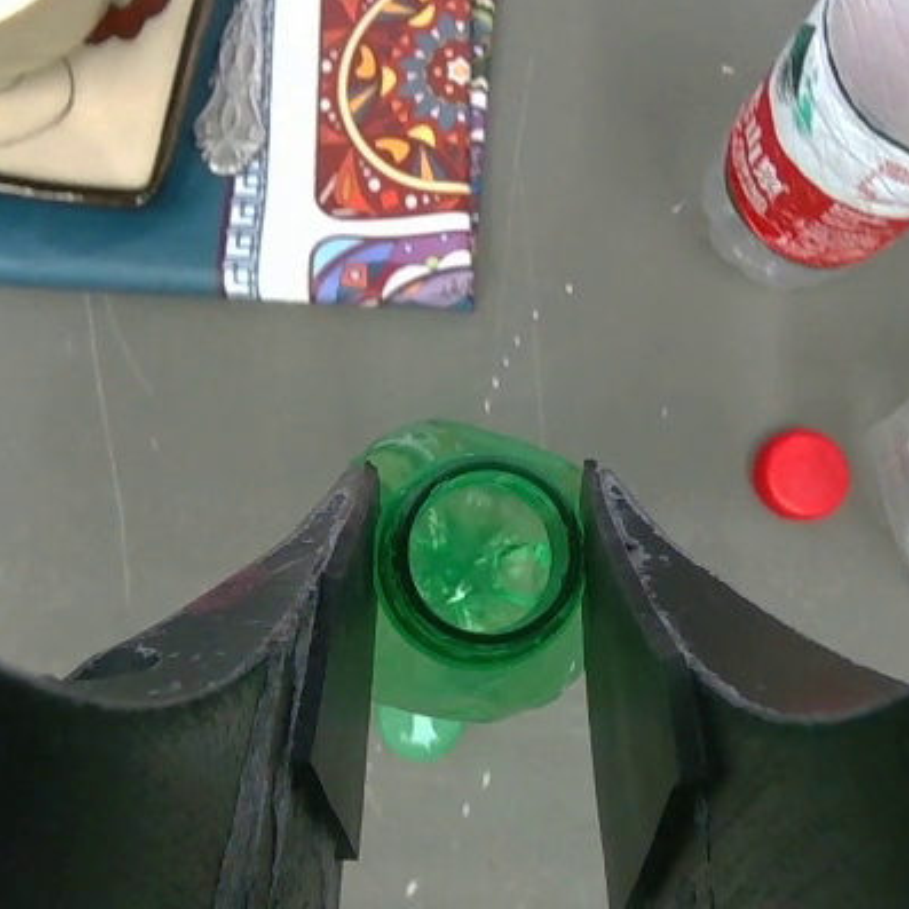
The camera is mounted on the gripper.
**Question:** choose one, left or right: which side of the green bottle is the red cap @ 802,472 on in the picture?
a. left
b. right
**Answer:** b. right

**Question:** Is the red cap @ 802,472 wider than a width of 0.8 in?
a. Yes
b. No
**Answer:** a. Yes

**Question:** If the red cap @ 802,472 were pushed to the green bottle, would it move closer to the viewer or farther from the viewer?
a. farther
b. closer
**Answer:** b. closer

